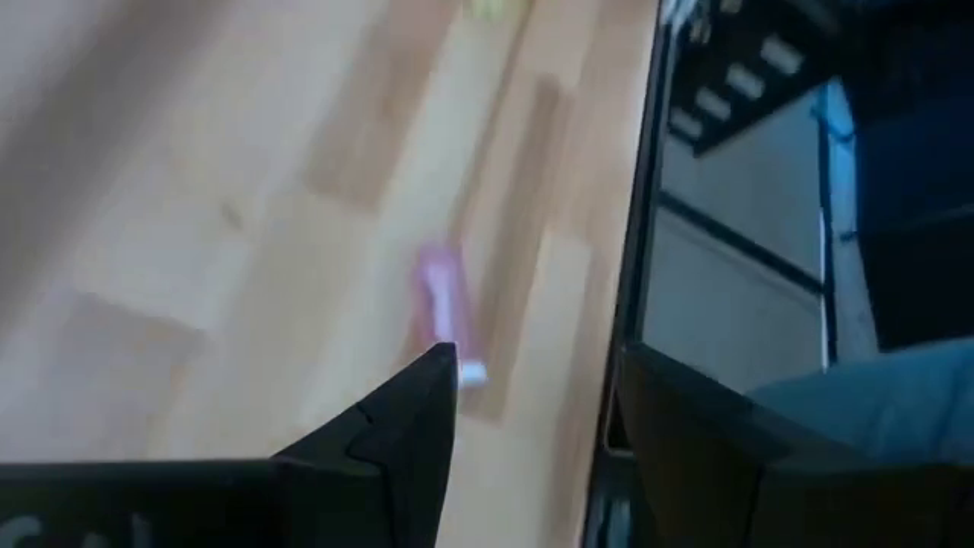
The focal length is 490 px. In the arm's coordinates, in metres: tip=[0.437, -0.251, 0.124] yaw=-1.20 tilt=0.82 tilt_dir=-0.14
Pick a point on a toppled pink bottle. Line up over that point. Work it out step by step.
Toppled pink bottle: pixel (445, 314)
Spot straight below the gripper: (384, 409)
Error right in the image ≈ 0.023 m
Error up in the image ≈ 0.043 m
Image right, in the arm's axes = (cos(yaw), sin(yaw)) = (cos(-1.20), sin(-1.20)) = (0.362, -0.932)
Image up, in the arm's axes = (-sin(yaw), cos(yaw)) = (0.932, 0.362)
Move = error right * image right + error up * image up = 0.023 * (0.362, -0.932) + 0.043 * (0.932, 0.362) = (0.048, -0.006) m
New position = tip + move = (0.437, -0.251) + (0.048, -0.006) = (0.485, -0.257) m
Length of the move = sqrt(0.048^2 + (-0.006)^2) = 0.048 m
Lined up to begin with (within 0.02 m)? 0.048 >= 0.02, so no
